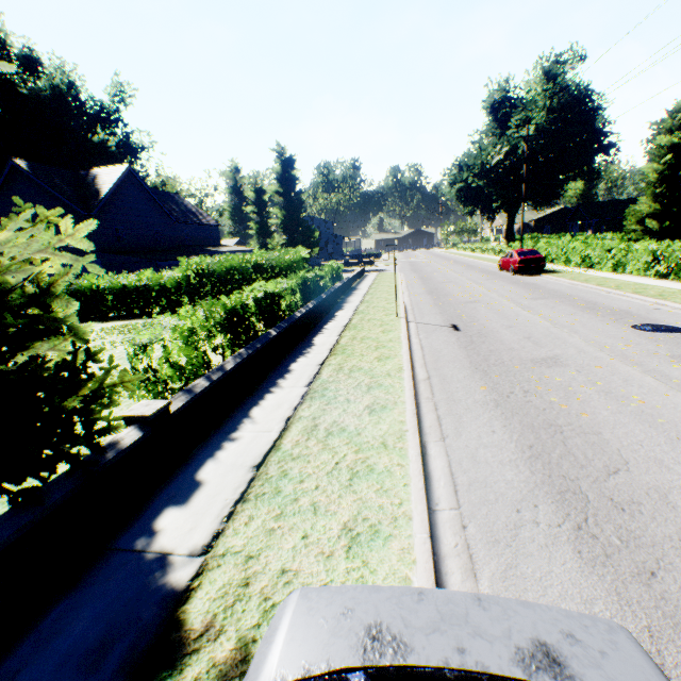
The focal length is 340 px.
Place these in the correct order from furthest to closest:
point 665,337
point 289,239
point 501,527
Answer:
point 289,239 > point 665,337 > point 501,527

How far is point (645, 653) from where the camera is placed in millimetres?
1396

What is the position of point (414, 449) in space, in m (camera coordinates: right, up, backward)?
(1.00, -1.48, -4.62)

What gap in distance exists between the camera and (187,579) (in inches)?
119

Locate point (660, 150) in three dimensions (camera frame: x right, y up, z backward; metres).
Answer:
(28.47, 16.91, -30.31)

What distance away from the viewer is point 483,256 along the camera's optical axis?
44.0 metres

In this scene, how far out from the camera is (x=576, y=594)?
2740 mm

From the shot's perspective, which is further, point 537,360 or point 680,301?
point 680,301

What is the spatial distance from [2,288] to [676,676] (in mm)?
6274

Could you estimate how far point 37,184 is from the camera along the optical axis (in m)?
26.3

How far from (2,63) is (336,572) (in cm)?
563

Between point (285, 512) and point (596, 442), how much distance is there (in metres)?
4.20

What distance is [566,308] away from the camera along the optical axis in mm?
12508

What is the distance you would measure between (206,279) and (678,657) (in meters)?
19.3

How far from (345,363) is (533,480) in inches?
193

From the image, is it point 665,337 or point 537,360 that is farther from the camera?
point 665,337

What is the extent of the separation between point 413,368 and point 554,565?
508cm

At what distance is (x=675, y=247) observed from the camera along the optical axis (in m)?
15.3

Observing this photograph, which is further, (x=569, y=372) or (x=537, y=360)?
(x=537, y=360)

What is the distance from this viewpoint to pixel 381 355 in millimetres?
8602

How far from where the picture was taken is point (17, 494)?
9.84ft

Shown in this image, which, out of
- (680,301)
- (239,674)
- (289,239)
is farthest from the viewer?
(289,239)

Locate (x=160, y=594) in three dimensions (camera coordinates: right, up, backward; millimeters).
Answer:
(-1546, -2175, -2918)
